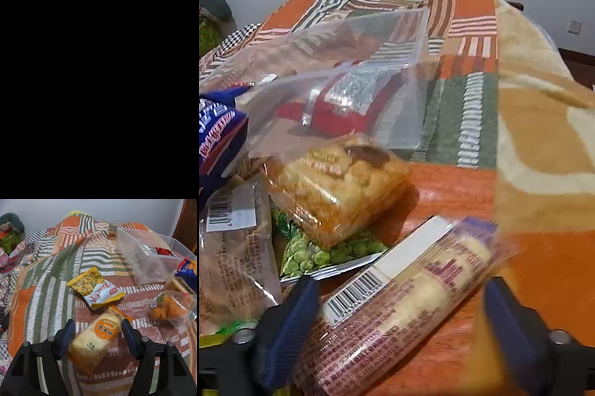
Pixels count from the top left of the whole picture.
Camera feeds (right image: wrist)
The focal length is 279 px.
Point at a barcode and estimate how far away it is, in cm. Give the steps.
Position in the image: (356, 295)
Opposite edges: (331, 312), (377, 275)
Apparent span = √((377 − 331)² + (312 − 275)²) = 59 px
Actual span ≈ 2.5 cm
Depth = focal length × actual span ÷ apparent span = 279 × 2.5 ÷ 59 = 11.8 cm
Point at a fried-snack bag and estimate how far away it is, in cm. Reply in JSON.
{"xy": [336, 189], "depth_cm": 12.3}
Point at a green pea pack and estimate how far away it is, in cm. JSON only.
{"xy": [327, 252], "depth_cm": 13.7}
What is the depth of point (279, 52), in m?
0.288
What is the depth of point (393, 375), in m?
0.106
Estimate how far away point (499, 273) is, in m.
0.135
